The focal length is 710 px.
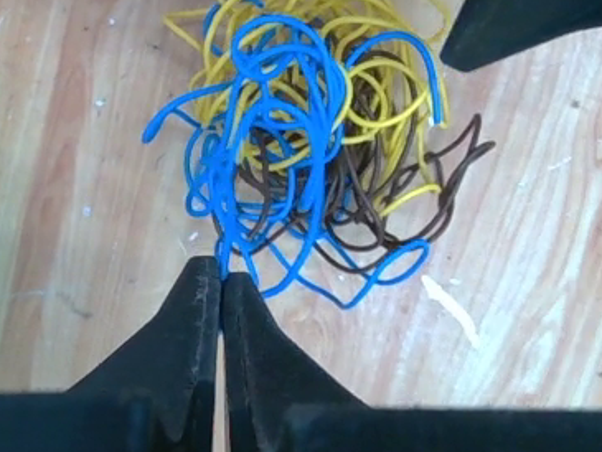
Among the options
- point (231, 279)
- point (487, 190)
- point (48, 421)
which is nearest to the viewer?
point (48, 421)

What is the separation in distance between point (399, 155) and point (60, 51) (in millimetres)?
125

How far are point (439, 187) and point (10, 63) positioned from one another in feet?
0.528

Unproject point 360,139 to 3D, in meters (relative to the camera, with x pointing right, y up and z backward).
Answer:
(0.017, 0.026, -0.212)

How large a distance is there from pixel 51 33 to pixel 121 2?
27 mm

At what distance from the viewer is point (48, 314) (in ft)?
0.857

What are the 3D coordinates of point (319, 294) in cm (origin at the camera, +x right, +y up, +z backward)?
(0.6, -2.5, -26.8)

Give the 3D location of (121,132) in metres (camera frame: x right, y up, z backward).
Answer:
(-0.065, 0.034, -0.252)

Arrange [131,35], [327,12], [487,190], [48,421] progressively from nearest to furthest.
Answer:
[48,421] → [327,12] → [131,35] → [487,190]

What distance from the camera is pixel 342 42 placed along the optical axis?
21.3 centimetres

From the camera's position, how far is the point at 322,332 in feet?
0.889

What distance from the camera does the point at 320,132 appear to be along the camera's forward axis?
0.633 ft

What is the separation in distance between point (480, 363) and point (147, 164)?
14.5 centimetres

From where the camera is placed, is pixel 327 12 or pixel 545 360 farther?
pixel 545 360

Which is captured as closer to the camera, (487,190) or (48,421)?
(48,421)

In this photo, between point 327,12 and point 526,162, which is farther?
point 526,162

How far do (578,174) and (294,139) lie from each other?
11.6cm

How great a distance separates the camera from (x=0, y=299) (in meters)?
0.259

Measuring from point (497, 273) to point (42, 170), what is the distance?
0.172m

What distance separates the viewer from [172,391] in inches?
3.19

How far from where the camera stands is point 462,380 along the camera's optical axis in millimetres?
279

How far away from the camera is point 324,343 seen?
0.272 meters

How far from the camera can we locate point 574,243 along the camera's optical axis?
0.273 m
